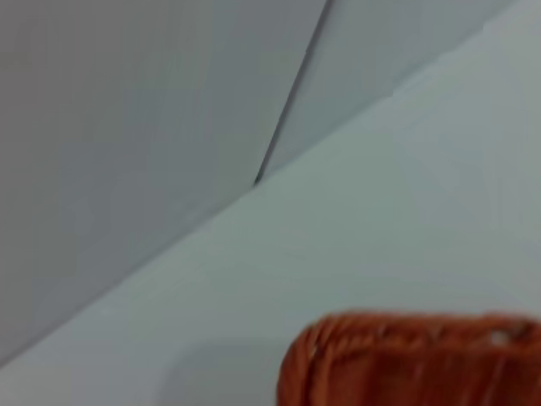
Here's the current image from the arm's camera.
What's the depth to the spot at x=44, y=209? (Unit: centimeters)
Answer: It's about 28.9 cm away.
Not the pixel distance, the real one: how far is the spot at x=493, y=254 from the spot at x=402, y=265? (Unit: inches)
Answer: Around 2.1 in.
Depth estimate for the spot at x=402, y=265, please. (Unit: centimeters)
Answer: Around 43.1 cm.
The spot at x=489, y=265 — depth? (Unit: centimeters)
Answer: Its depth is about 44.5 cm.
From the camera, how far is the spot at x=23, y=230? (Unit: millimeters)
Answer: Close to 288 mm.
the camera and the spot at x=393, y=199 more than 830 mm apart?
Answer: Nope
